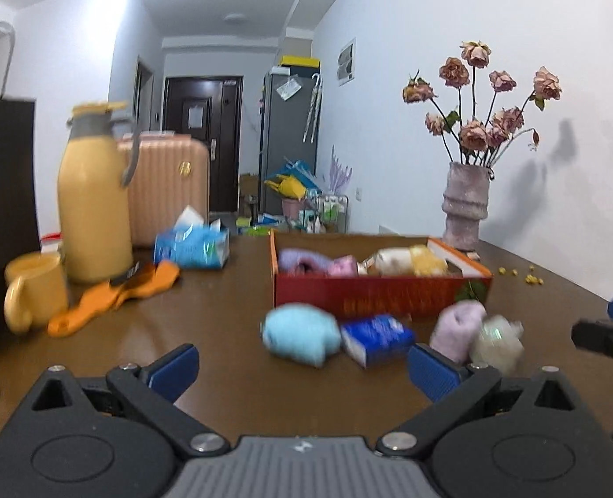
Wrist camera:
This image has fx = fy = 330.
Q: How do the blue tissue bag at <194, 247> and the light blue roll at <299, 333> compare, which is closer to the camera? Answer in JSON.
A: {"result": "light blue roll"}
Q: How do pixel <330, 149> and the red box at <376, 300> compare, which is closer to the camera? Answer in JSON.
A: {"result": "red box at <376, 300>"}
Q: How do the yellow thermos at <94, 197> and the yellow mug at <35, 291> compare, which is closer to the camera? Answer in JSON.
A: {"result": "yellow mug"}
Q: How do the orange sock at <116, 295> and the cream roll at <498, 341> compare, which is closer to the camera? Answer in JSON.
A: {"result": "cream roll"}
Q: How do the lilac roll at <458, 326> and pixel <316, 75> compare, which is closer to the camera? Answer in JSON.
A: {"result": "lilac roll at <458, 326>"}
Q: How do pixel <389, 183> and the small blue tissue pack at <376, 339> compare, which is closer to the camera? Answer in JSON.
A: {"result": "small blue tissue pack at <376, 339>"}
